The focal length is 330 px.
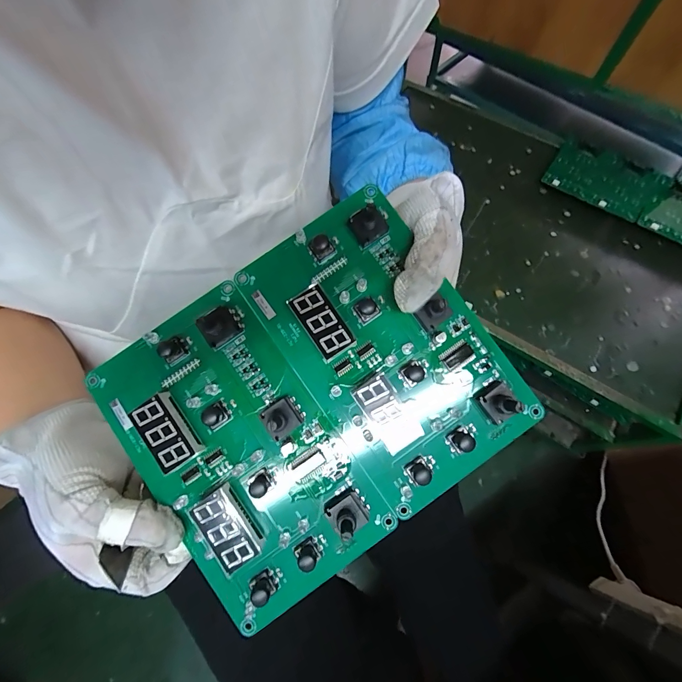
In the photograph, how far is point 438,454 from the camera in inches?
7.20

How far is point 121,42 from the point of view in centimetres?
15.1

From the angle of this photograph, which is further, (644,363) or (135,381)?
(644,363)

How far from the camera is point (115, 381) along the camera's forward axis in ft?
0.617

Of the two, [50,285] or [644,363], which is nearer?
[50,285]

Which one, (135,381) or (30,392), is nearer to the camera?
(135,381)

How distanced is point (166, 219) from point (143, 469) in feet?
0.459

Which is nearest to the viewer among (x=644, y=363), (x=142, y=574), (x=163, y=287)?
(x=142, y=574)

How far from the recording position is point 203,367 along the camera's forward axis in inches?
7.36

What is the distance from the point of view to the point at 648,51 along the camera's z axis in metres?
0.585

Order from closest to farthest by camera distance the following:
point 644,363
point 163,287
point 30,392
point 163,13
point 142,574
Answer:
point 163,13 < point 142,574 < point 163,287 < point 30,392 < point 644,363

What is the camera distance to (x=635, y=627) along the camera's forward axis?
46.1 cm

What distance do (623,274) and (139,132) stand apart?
827 mm

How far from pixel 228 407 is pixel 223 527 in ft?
0.194

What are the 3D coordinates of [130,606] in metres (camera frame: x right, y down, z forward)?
(-0.459, 0.579, 0.727)

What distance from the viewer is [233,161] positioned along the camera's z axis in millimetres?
193

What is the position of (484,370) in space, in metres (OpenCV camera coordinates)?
(0.080, 0.016, 0.186)

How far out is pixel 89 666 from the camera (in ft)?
2.480

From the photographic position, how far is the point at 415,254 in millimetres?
172

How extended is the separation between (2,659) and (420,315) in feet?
4.020

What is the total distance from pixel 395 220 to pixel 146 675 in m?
1.007

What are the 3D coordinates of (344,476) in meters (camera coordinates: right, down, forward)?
(0.002, 0.074, 0.181)

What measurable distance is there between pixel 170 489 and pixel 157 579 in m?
0.046
